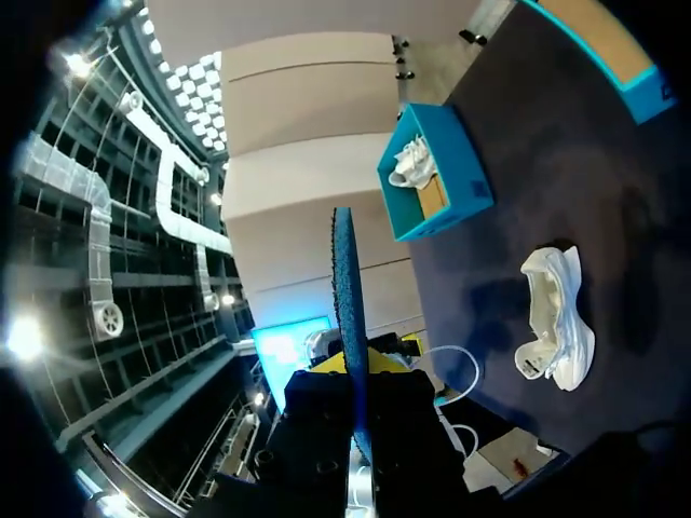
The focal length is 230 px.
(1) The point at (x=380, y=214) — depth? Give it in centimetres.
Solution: approximately 188.3 centimetres
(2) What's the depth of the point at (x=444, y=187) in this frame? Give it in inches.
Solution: approximately 17.3 inches
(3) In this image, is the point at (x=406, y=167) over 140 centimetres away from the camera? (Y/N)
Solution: N
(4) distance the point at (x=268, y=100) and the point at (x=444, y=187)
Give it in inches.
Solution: approximately 80.6 inches
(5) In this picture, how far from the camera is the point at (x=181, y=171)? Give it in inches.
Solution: approximately 167.3 inches
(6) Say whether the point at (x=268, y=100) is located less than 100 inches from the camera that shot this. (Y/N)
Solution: Y
